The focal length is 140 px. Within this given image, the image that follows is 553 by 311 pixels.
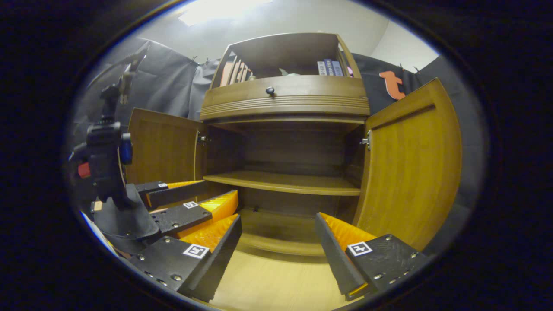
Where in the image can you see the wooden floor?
[276, 281]

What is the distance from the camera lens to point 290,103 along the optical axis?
1.195ft

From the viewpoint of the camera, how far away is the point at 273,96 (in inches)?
14.77

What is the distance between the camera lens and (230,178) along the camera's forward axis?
52.9 centimetres

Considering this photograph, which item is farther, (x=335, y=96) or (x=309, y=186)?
(x=309, y=186)

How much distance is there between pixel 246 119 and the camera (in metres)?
0.408

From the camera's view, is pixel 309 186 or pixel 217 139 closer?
pixel 309 186

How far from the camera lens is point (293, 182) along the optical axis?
1.636ft

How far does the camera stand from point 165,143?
11.93 inches

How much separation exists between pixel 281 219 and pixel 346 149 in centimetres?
56.2

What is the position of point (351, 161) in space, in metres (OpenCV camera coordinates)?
(0.307, 0.011, 0.517)

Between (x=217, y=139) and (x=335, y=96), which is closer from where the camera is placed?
(x=335, y=96)

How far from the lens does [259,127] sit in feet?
1.750

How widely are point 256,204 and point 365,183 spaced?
0.702 meters

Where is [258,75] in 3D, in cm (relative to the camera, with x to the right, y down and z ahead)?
(-13.7, -68.1, 82.8)

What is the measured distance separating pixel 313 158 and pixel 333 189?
0.363m

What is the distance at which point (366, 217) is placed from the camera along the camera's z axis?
0.902ft

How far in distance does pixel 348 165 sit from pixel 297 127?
29.3 centimetres
